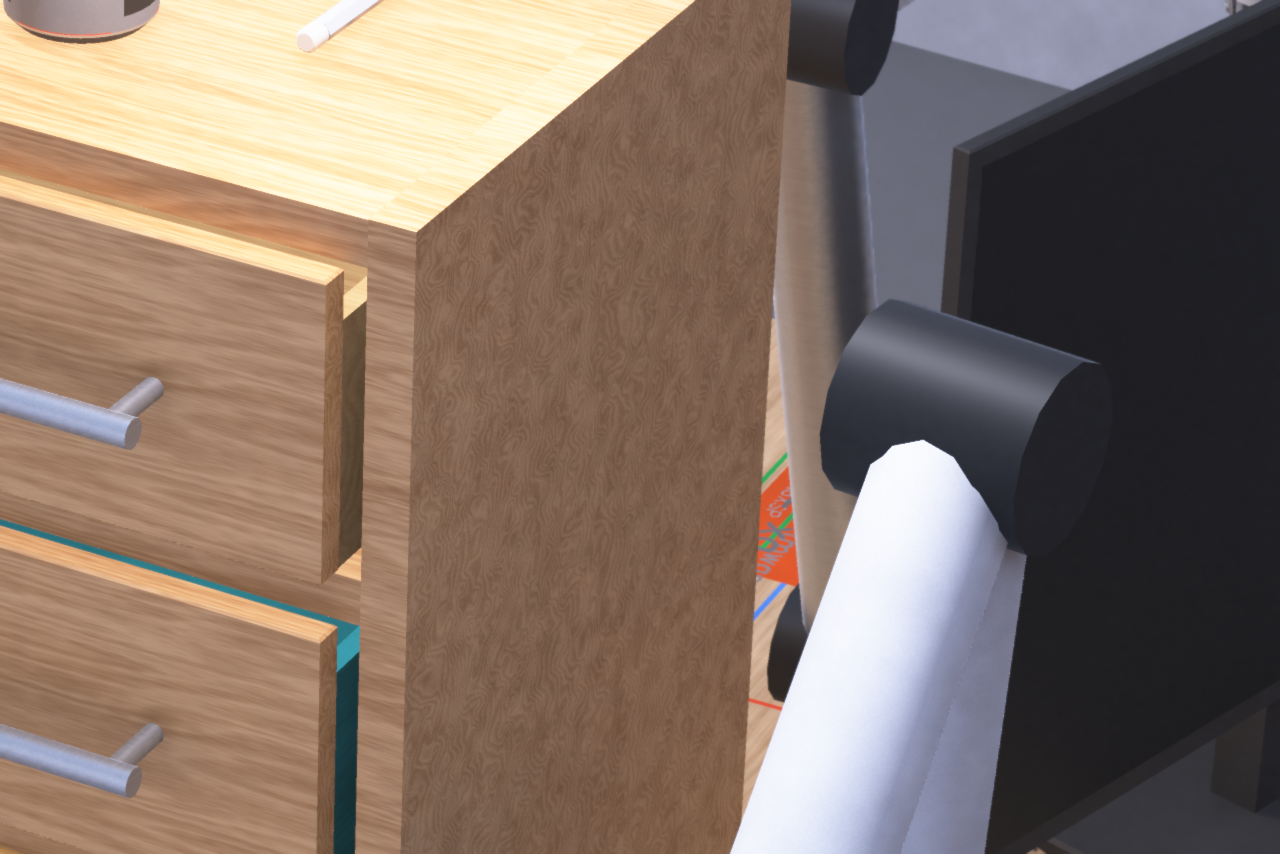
**Question:** From this vantage point, how far off is the spot at (1194, 724)? (in feet) Digits only.
**Answer:** 8.0

**Question:** From this vantage point, how far off is the spot at (815, 543)? (in feet) Digits only.
**Answer:** 7.8

**Question:** From this vantage point, how far off is the spot at (835, 690)? (in feet) Digits only.
**Answer:** 5.6

**Question:** From this vantage point, how far off is the spot at (1134, 842)? (in feet) Digits only.
**Answer:** 8.2

**Question:** From this vantage point, how far off is the spot at (1097, 717)? (in feet) Digits only.
**Answer:** 7.8

**Question:** From this vantage point, how far off is the spot at (554, 787)? (in feet) Digits only.
**Answer:** 6.7

**Question:** Estimate the distance from the camera to the spot at (19, 205). (in feet) Digits only.
**Answer:** 6.1

**Question:** How far does the spot at (1194, 724) sit from the spot at (554, 787)? (in feet) Digits only.
**Answer:** 1.6

